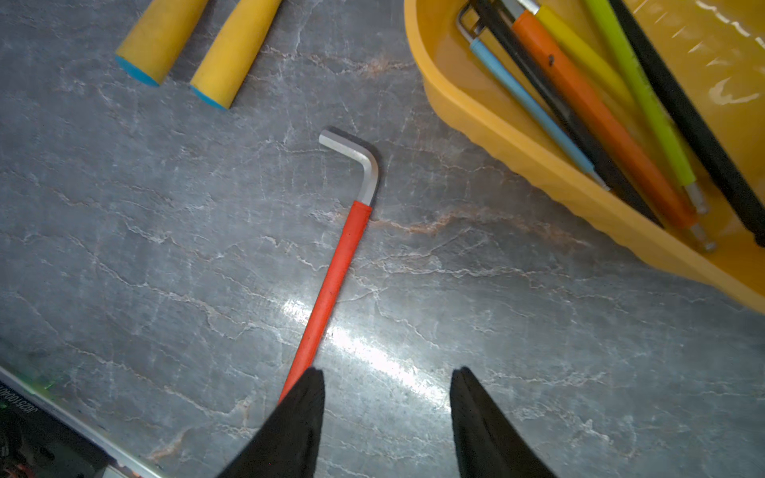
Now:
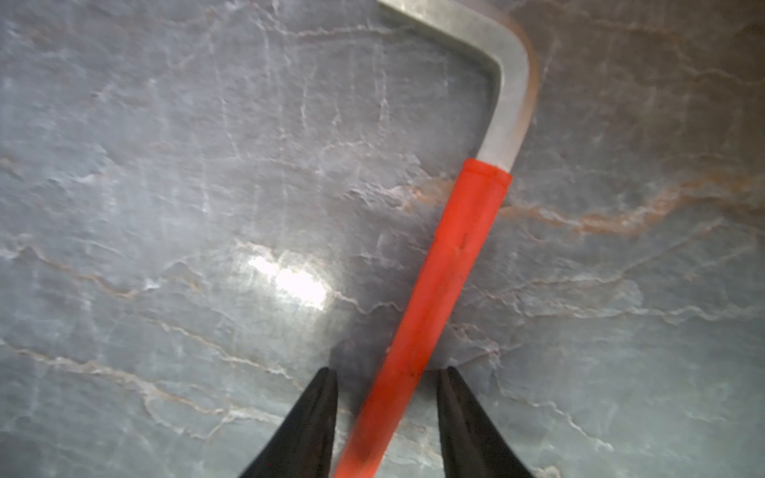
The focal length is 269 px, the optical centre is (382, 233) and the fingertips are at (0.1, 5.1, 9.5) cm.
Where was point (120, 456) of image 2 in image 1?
[190, 350]
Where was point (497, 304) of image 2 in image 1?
[376, 267]
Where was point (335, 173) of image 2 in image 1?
[304, 206]
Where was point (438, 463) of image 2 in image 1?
[350, 355]
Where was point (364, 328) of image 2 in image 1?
[315, 278]
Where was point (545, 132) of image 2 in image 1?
[390, 189]
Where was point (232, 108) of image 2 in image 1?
[264, 179]
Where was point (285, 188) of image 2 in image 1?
[283, 212]
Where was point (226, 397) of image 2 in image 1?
[247, 315]
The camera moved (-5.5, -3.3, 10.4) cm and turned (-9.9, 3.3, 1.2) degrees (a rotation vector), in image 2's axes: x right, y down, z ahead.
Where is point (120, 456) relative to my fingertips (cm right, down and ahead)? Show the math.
Same point in image 1: (190, 350)
Lens distortion: small
Without the rotation = (190, 350) rotated by (9.9, -3.3, -1.2) degrees = (180, 306)
Disparity in y = 306 - 456 = -150 px
Pixels from centre = 306 - 233 = 73 px
Depth = (focal length · move down - pixels from centre · move ahead) / disparity = (269 · (-3.3) - 73 · 10.4) / (-150) = (-887.7 - 759.2) / (-150) = -1646.9 / (-150) = 11.0 cm
Right of the camera ≈ -10.8 cm
Down from the camera ≈ 8.5 cm
Offset = (right, down, depth) - fingertips = (-10.8, 8.5, 11.0) - (0.1, 5.1, 9.5) = (-10.9, 3.4, 1.5) cm
If I closed now, would that point be between the fingertips? no
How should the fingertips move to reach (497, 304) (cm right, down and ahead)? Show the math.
Same point in image 1: (376, 267)
Lens distortion: small
Without the rotation = (376, 267) rotated by (9.9, -3.3, -1.2) degrees = (361, 221)
Disparity in x = 361 - 497 = -136 px
Pixels from centre = 361 - 382 = -21 px
Depth = (focal length · move right - pixels from centre · move ahead) / disparity = (269 · (-5.5) - (-21) · 10.4) / (-136) = (-1479.5 - (-218.4)) / (-136) = -1261.1 / (-136) = 9.3 cm
Right of the camera ≈ 4.0 cm
Down from the camera ≈ 2.3 cm
Offset = (right, down, depth) - fingertips = (4.0, 2.3, 9.3) - (0.1, 5.1, 9.5) = (3.9, -2.8, -0.2) cm
If I closed now, would that point be between the fingertips? no
